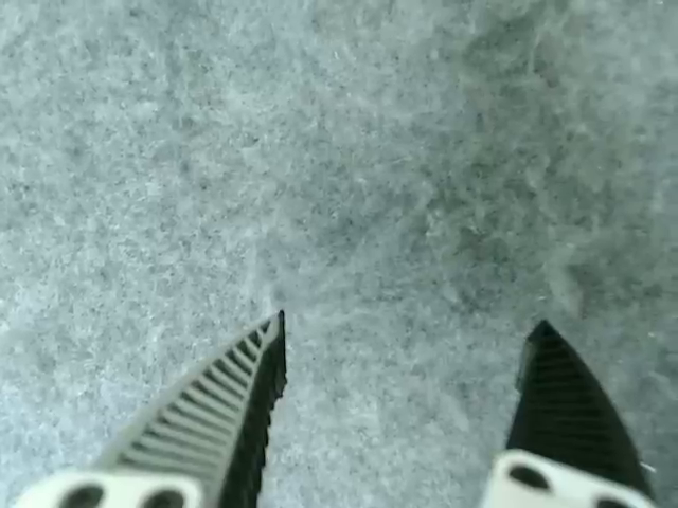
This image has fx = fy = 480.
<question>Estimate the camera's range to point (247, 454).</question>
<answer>87 mm</answer>
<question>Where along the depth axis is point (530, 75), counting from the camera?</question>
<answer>137 mm</answer>
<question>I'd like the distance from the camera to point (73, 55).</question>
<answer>156 mm</answer>
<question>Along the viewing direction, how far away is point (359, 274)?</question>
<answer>151 mm</answer>
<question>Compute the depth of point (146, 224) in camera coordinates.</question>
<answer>160 mm</answer>
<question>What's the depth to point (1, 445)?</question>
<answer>179 mm</answer>
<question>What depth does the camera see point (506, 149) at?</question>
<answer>140 mm</answer>
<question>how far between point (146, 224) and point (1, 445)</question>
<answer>104 mm</answer>
